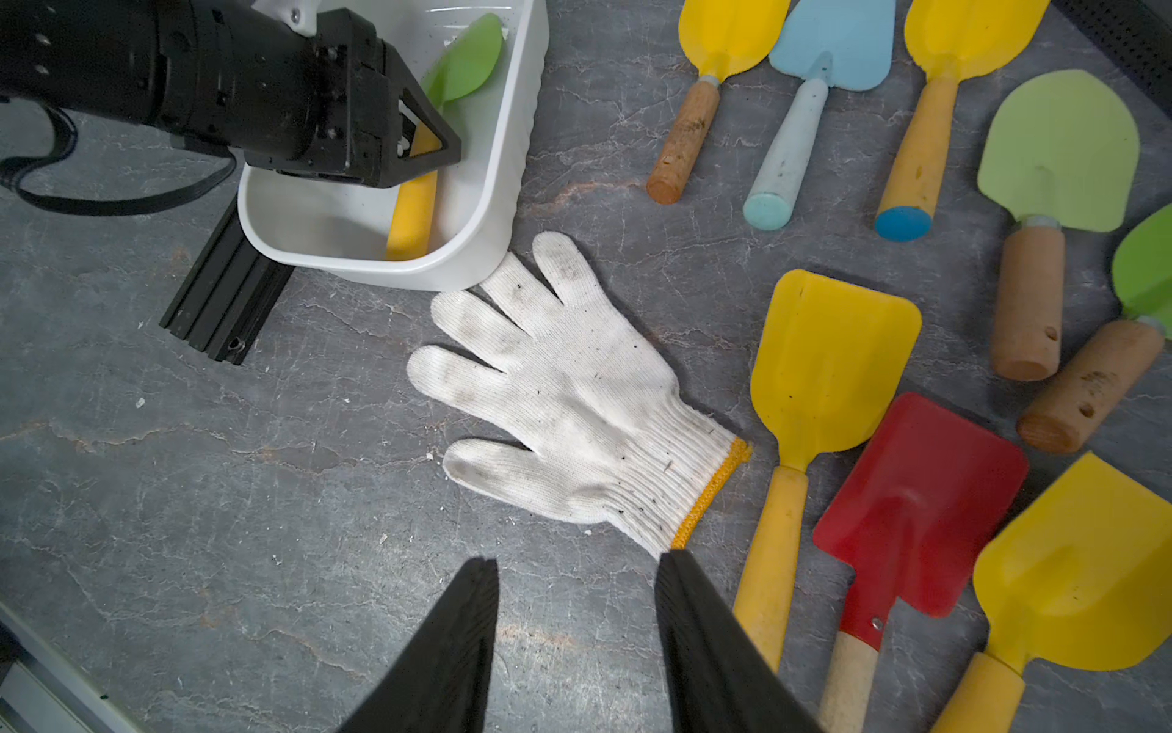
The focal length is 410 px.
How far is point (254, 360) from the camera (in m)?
0.30
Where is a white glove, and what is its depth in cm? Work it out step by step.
Pixel: (571, 393)
Edge pixels: (477, 492), (650, 344)
Span in the image = √((650 - 477)² + (492 - 344)²) = 228 px
True span ≈ 13.3 cm
Depth = focal length · true span / span in the image = 410 · 13.3 / 228 = 23.9 cm
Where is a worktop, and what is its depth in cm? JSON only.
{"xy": [191, 476], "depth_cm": 29.0}
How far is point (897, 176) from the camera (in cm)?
23.4
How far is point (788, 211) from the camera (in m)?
0.23
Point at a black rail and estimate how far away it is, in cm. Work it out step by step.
Pixel: (221, 298)
Edge pixels: (196, 261), (273, 306)
Span in the image = √((273 - 196)² + (306 - 261)²) = 89 px
True span ≈ 6.5 cm
Depth = focal length · true span / span in the image = 410 · 6.5 / 89 = 29.9 cm
